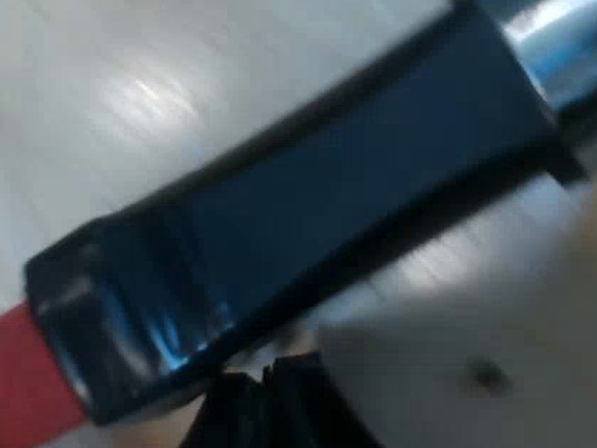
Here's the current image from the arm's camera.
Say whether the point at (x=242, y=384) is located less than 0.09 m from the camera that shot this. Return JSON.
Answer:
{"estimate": false}
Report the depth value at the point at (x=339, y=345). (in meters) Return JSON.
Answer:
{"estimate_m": 0.127}
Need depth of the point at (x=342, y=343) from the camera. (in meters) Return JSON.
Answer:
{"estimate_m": 0.127}
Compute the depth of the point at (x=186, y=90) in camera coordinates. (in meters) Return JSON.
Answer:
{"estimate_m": 0.131}
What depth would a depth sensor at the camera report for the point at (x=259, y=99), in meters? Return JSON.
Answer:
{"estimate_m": 0.126}
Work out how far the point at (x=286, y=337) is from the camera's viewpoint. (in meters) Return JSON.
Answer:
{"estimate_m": 0.129}
